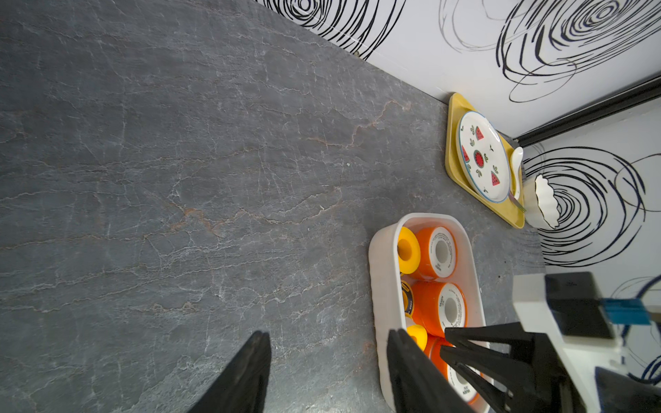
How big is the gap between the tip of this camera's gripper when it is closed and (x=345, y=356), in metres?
0.221

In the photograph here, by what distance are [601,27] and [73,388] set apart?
848 millimetres

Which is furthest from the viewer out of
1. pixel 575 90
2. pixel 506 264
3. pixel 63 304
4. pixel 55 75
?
pixel 575 90

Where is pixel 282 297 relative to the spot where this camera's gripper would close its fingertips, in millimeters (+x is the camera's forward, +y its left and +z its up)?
(161, 51, -42)

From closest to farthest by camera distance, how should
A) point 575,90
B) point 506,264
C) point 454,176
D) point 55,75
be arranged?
point 55,75 → point 454,176 → point 506,264 → point 575,90

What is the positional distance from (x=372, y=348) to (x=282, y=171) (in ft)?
0.799

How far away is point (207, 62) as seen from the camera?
267 mm

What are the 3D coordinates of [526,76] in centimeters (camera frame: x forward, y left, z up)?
(51.1, -43.9, 27.6)

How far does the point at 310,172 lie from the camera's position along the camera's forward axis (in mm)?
308

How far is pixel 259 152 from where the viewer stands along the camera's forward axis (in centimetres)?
27.7

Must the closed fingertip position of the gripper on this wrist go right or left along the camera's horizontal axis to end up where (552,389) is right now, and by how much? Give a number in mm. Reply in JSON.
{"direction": "right", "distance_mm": 177}

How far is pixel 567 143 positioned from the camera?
25.89 inches

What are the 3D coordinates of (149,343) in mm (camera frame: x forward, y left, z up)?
(194, 151, -106)

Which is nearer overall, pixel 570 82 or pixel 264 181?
pixel 264 181

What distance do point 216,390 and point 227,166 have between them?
0.746 feet

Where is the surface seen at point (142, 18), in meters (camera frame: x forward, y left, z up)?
(0.242, 0.195, 0.187)

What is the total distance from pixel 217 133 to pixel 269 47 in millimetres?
148

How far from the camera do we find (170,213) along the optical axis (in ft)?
0.722

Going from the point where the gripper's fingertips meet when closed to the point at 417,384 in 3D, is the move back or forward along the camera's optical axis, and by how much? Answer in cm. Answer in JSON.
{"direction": "back", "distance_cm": 3.0}

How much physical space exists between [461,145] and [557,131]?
427 millimetres

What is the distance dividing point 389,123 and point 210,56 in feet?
0.944

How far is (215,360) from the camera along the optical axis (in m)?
0.214

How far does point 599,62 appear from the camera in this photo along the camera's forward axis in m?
0.489

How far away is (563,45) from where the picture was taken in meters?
0.450

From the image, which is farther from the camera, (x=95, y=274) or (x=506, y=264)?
(x=506, y=264)

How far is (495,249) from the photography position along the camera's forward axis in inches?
20.20

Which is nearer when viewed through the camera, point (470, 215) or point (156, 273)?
point (156, 273)
